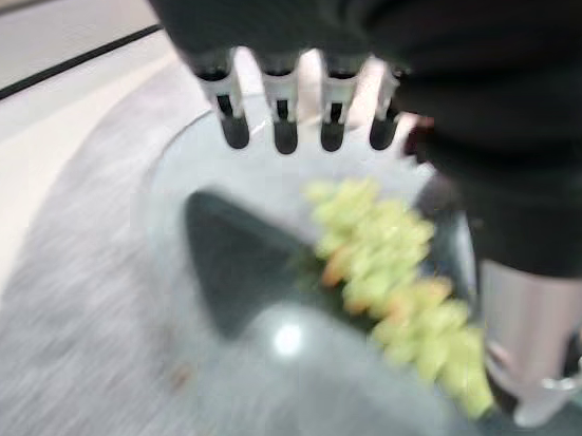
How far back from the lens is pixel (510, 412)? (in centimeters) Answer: 8.5 cm
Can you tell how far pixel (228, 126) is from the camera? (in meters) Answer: 0.151 m
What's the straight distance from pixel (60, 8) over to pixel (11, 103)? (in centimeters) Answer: 37.1 cm
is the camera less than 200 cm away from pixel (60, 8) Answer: Yes
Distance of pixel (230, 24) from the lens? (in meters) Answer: 0.072 m
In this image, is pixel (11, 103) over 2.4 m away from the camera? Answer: No
